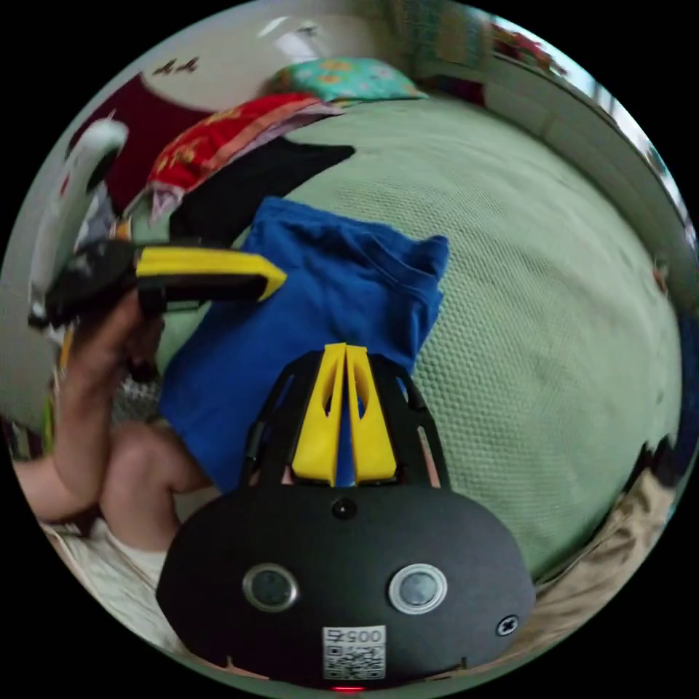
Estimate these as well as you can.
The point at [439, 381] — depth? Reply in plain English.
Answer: Along the camera's viewing axis, the point at [439, 381] is 6.7 inches out.
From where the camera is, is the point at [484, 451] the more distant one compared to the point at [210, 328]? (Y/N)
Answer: N
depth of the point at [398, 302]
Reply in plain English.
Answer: In camera coordinates, the point at [398, 302] has a depth of 6.9 inches.
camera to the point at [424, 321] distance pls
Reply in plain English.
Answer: The point at [424, 321] sits 6.7 inches from the camera.
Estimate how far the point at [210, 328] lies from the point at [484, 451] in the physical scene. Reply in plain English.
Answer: The point at [484, 451] and the point at [210, 328] sit about 11.8 inches from each other.
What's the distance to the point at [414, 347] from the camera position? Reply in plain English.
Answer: In camera coordinates, the point at [414, 347] has a depth of 6.5 inches.
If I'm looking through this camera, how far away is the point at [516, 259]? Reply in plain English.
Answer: The camera is separated from the point at [516, 259] by 7.2 inches.
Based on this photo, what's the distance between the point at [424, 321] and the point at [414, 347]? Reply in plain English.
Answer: The vector from the point at [424, 321] to the point at [414, 347] has a length of 1.0 inches.
